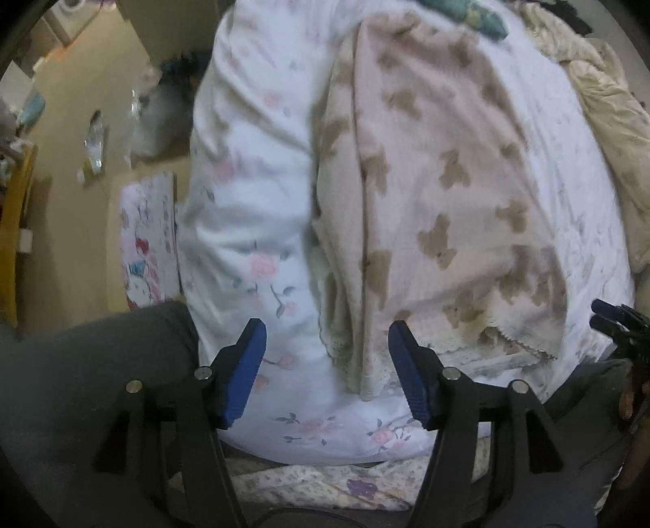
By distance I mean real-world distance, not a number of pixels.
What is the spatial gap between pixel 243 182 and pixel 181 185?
1.384 ft

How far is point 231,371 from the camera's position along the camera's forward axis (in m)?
0.07

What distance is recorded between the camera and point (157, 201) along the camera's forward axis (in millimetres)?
457

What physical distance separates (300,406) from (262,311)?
77 millimetres

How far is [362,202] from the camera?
165mm

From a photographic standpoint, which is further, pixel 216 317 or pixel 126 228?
pixel 126 228

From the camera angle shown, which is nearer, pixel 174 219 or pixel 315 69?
pixel 315 69

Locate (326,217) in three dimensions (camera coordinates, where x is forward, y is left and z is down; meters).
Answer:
(0.165, 0.000, -0.029)

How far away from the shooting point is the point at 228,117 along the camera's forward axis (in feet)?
0.55

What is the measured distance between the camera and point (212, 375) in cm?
7.1

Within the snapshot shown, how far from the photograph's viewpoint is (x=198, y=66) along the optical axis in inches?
18.92

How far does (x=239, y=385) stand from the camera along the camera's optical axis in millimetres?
77

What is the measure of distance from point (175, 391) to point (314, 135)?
0.613 ft

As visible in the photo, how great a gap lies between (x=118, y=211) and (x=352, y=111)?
59.0 centimetres

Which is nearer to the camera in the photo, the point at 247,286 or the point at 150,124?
the point at 247,286

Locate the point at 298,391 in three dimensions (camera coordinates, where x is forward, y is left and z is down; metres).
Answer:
(0.162, 0.020, 0.093)

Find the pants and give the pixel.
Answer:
(439, 183)

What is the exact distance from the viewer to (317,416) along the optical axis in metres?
0.17

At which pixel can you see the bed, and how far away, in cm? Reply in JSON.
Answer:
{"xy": [252, 195], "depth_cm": 16.1}
